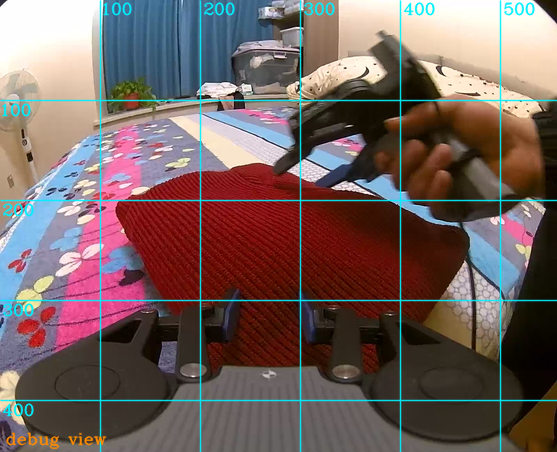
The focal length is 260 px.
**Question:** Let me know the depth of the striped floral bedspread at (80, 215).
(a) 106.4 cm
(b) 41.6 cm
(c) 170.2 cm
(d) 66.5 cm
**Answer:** (b) 41.6 cm

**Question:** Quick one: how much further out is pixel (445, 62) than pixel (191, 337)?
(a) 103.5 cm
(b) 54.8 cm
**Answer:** (a) 103.5 cm

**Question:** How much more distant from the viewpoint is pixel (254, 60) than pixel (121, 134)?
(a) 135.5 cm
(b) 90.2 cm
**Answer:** (b) 90.2 cm

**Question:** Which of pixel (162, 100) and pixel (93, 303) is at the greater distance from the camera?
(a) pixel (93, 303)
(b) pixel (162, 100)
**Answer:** (b) pixel (162, 100)

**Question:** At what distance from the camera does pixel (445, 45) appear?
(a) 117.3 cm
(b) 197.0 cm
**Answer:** (a) 117.3 cm

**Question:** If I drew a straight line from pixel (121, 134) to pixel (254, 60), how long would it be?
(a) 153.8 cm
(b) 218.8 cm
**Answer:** (a) 153.8 cm

